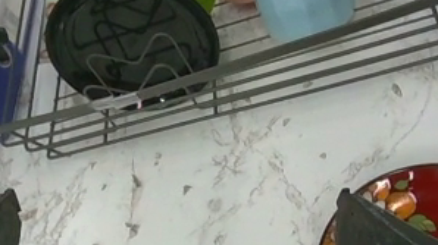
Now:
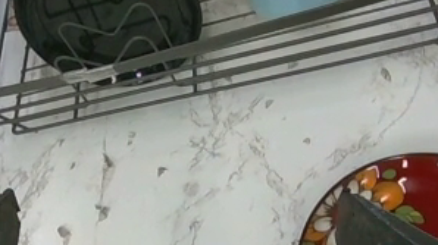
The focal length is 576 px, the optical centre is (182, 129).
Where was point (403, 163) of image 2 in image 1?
[411, 173]
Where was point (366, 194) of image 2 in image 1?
[379, 204]
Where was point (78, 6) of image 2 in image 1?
[104, 38]
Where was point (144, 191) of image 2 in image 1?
[171, 208]
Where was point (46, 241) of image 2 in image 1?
out of view
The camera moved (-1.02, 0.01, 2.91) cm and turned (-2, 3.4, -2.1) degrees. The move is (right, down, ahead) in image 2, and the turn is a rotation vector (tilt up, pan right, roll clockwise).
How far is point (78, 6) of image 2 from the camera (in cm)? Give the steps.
Same point in image 1: (104, 38)
Lens distortion: small
With the camera's turn undone = (104, 38) rotated by (2, -3.4, 2.1) degrees = (72, 13)
Disparity in y = 13 − 6 = 7 px, too small to triangulate
Depth by eye ≈ 45.6 cm
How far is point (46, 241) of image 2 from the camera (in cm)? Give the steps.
Same point in image 1: out of view, so can't triangulate
Depth by eye ≈ 47.3 cm
